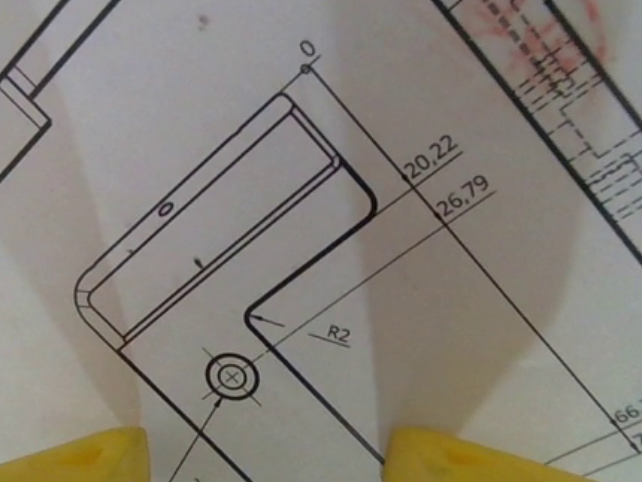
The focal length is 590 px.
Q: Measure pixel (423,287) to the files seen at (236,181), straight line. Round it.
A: 1 inch.
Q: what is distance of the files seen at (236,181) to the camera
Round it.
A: 3 inches.
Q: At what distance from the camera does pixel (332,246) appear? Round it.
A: 3 inches.
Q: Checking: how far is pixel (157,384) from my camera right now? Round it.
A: 4 inches.
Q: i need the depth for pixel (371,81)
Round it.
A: 3 inches.
